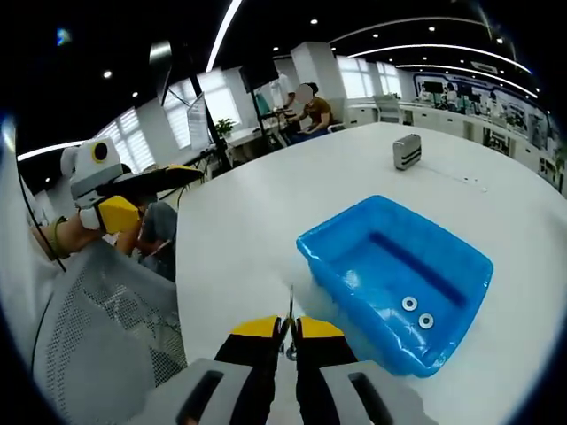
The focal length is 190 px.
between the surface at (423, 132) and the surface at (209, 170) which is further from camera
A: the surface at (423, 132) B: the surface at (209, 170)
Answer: B: the surface at (209, 170)
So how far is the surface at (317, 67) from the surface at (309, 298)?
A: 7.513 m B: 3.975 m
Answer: B: 3.975 m
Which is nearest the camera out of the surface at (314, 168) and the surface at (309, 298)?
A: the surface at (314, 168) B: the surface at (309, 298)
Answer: B: the surface at (309, 298)
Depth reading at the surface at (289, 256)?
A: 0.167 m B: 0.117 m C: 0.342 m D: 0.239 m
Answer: D: 0.239 m
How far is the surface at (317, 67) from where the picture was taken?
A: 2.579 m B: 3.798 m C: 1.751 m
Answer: A: 2.579 m
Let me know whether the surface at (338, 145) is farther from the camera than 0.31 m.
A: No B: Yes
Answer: B: Yes
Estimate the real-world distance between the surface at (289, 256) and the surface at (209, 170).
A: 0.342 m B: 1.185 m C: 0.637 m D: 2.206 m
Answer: D: 2.206 m
